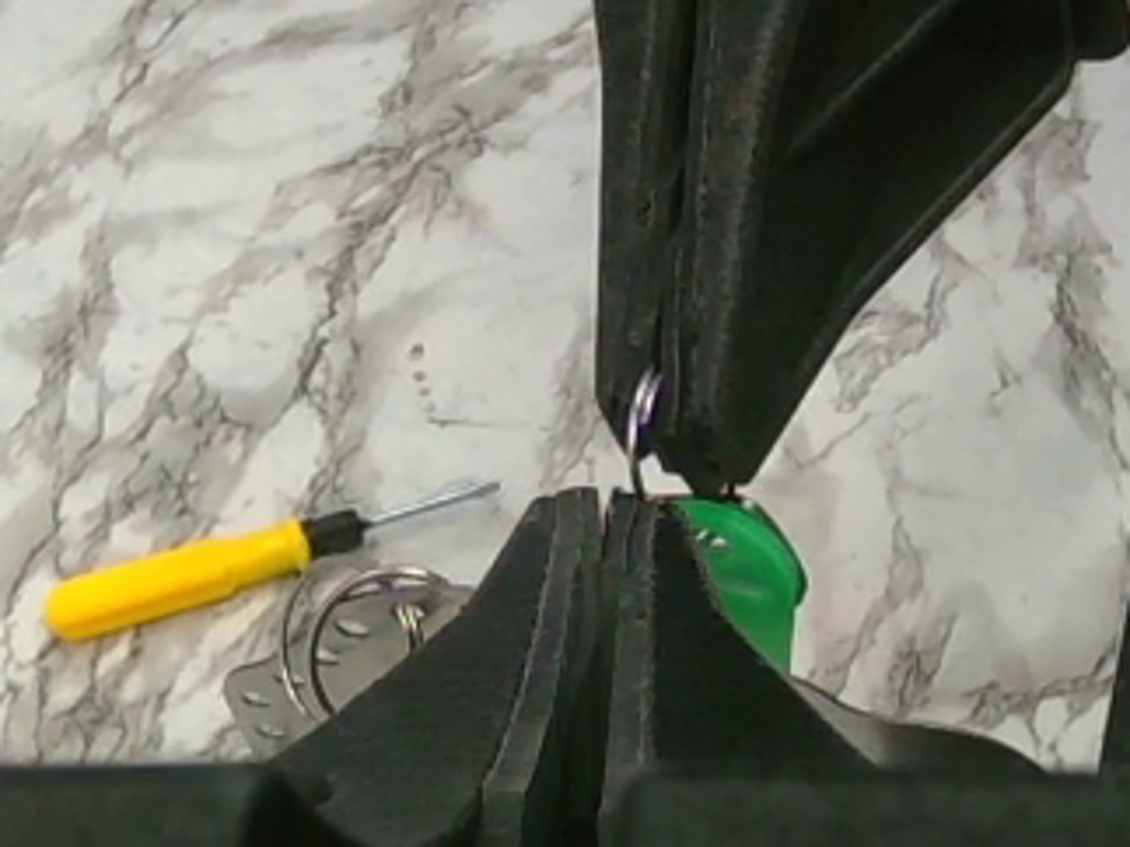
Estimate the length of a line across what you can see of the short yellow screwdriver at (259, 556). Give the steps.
Actual size ≈ 14.7 cm
Edge pixels: (46, 618), (493, 490)
Size in the image = √((493 − 46)² + (618 − 490)²) = 465 px
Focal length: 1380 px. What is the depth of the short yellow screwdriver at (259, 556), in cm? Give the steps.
Depth = focal length × actual size ÷ size in the image = 1380 × 14.7 ÷ 465 = 43.6 cm
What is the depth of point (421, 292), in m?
0.54
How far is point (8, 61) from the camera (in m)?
0.63
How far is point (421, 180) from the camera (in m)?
0.59
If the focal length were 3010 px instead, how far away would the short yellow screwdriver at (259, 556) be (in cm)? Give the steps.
Depth = focal length × actual size ÷ size in the image = 3010 × 14.7 ÷ 465 = 95.2 cm
